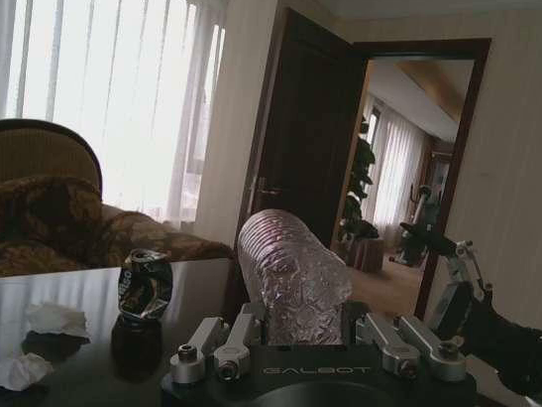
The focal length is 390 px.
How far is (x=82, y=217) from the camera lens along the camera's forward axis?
5.812 feet

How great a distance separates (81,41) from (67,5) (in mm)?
182

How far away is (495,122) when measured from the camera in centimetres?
214.0

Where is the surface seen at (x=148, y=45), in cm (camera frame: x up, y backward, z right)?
(102.4, -259.0, -79.3)

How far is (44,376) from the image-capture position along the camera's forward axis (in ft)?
1.273

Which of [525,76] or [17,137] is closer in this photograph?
[17,137]

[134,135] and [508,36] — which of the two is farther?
[134,135]

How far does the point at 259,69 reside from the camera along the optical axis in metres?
2.335

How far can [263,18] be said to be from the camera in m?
2.361

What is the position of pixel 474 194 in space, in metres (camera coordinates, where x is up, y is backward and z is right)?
(0.055, -2.185, 1.162)

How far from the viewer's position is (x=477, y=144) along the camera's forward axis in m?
2.198

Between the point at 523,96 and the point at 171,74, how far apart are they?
2174 millimetres

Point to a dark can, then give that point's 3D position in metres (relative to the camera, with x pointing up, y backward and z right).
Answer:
(146, 281), at (-0.109, -0.546, -0.174)

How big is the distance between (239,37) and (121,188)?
1.227 m

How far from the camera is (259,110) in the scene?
7.582ft

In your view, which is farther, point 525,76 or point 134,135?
point 134,135

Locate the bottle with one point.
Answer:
[292,275]

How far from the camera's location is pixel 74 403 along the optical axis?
1.190 ft

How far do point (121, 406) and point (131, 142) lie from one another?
243.8 centimetres
